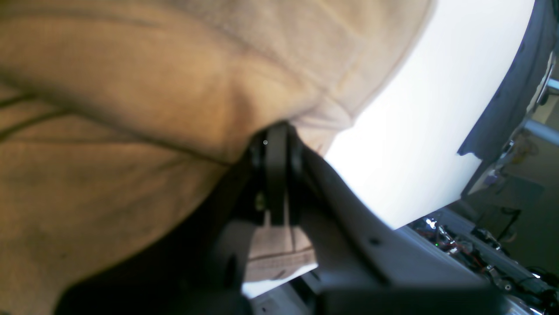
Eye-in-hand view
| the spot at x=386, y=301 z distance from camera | 37 mm |
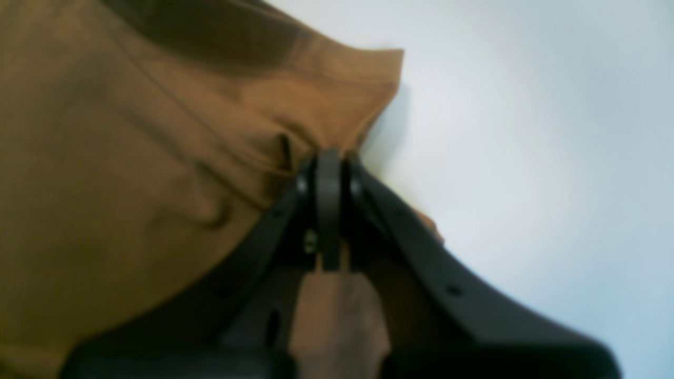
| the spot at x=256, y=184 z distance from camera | 128 mm |
